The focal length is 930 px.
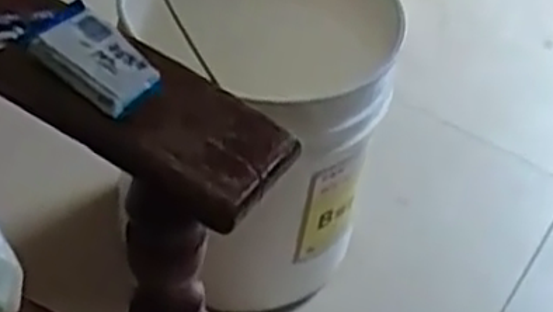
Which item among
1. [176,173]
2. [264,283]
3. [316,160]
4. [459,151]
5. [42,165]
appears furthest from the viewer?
[459,151]

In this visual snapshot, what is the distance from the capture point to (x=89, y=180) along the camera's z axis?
1175 millimetres

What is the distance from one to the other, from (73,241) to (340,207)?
0.373m

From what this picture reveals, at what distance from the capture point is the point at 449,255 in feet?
4.219

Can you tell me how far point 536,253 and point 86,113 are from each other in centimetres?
87.2

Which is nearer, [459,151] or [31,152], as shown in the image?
[31,152]

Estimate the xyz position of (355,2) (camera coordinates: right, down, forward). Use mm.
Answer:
(93, -181, 1085)

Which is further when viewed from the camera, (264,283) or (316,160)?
(264,283)

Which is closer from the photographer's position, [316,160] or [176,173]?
[176,173]

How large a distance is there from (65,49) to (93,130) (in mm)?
57

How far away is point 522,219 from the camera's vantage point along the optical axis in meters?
1.313

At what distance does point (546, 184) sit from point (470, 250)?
6.38 inches

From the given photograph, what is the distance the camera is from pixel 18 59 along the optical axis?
1.855 feet

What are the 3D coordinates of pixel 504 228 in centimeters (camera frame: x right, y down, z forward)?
(32.0, 10.1, 130.3)

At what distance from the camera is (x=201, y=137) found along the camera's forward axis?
54.7 cm

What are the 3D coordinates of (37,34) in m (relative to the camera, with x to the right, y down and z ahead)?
(-0.147, -0.075, 0.572)

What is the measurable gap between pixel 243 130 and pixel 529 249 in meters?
0.822

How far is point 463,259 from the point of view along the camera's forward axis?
1.278m

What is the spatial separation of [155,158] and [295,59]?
69.0 cm

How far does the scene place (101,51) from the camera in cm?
56.2

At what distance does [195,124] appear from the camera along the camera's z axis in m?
0.553

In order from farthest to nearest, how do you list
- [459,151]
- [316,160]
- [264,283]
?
[459,151] → [264,283] → [316,160]

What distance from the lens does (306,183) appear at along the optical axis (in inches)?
38.13
